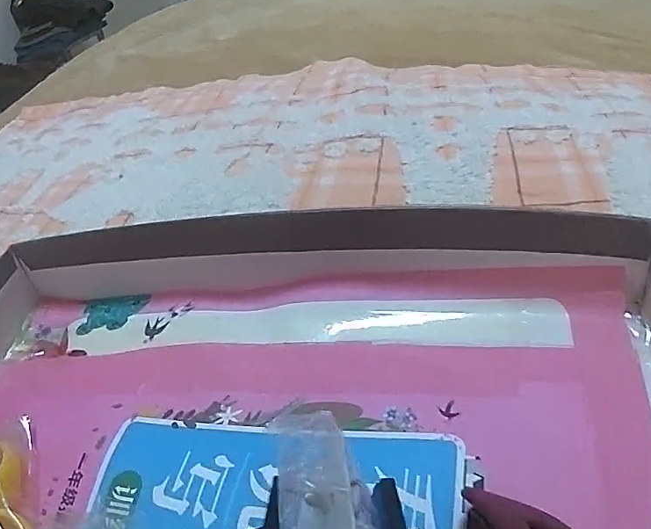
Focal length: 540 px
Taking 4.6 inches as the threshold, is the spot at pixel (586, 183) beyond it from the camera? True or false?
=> True
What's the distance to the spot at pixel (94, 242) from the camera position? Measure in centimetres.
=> Around 23.9 centimetres
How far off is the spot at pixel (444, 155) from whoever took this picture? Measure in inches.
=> Around 11.8 inches
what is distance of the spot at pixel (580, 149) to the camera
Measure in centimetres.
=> Around 28.4 centimetres
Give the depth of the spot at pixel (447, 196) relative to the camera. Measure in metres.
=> Around 0.270 metres
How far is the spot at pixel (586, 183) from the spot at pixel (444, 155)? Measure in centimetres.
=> Around 8.1 centimetres
